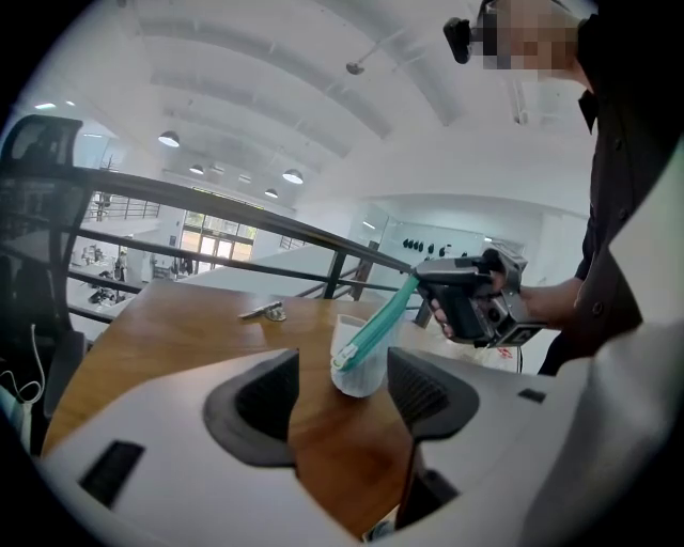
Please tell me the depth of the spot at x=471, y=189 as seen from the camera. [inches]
63.6 inches

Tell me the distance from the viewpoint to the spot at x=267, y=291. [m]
2.191 meters

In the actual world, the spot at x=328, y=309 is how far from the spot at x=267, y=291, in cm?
190.3 centimeters

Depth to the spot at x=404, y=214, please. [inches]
170.8 inches

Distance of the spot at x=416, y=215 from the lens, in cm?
413.8 centimeters

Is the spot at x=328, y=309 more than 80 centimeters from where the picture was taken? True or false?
false

